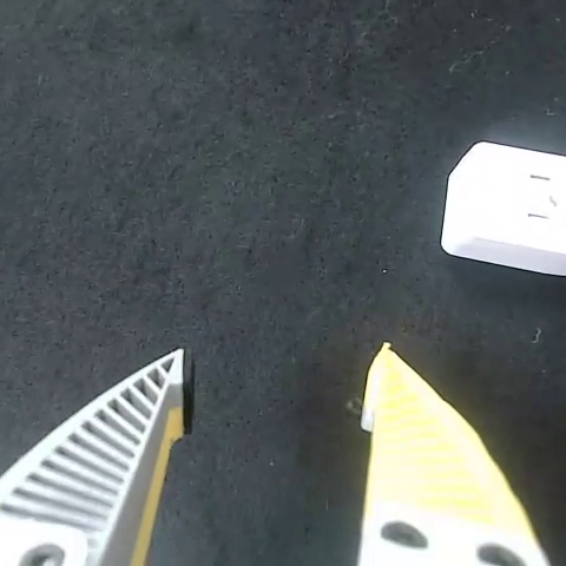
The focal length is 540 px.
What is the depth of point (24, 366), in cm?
18.1
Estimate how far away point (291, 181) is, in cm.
18.3
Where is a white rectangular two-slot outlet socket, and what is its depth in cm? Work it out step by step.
Location: (525, 209)
Opposite edges: (520, 267), (541, 153)
Apparent size = √((541 - 520)² + (267 - 153)²) = 116 px
True size ≈ 3.3 cm
Distance = focal length × true size / apparent size = 540 × 3.3 / 116 = 15.4 cm
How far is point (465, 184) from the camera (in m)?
0.152
